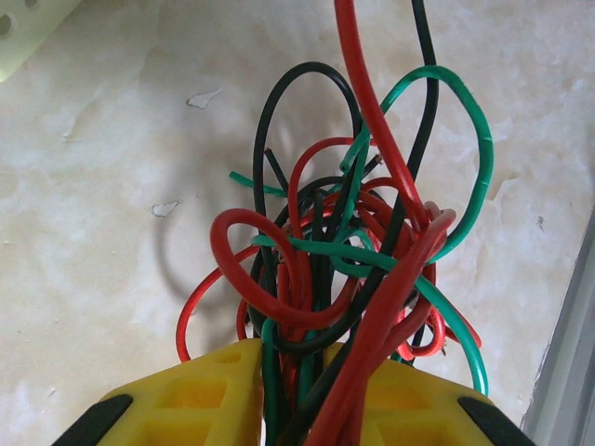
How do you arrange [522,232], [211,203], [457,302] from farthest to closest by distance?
[522,232]
[457,302]
[211,203]

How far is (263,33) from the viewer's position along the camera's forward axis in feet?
0.586

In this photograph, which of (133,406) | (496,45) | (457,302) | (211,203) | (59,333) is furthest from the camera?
(496,45)

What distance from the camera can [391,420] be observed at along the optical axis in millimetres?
58

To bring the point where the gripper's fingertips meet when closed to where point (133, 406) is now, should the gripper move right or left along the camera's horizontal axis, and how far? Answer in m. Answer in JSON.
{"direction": "left", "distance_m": 0.027}

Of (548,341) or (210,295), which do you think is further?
(548,341)

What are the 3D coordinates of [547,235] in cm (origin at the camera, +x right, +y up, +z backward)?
(14.7, -0.5, -20.9)

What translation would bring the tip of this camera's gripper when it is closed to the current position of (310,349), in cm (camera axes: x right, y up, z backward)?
(0.3, 0.8, 1.7)

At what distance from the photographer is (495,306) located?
186 millimetres

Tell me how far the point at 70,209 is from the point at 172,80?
0.069 m

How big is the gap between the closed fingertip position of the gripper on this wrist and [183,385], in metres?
0.032

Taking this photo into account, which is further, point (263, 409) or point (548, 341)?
point (548, 341)

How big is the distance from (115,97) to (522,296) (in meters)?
0.219

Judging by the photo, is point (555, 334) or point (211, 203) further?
point (555, 334)

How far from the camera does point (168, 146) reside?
0.151 metres

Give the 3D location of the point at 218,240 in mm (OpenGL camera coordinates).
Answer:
(-15, -3, -73)

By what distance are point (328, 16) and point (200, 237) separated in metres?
0.138

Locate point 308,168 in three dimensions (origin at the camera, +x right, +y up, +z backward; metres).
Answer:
(0.008, 0.026, -0.169)

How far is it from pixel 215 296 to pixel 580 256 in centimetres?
21.3

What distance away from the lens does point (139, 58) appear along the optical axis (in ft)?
0.510

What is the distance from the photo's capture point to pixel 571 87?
24.8 cm

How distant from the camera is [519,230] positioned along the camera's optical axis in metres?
0.202

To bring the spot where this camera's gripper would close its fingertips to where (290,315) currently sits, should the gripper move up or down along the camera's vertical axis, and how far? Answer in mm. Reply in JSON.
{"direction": "up", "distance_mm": 17}

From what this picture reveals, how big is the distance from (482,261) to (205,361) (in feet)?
0.532

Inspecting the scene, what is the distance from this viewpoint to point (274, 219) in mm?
160

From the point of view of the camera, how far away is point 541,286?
198 mm

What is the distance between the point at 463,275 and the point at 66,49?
0.205 metres
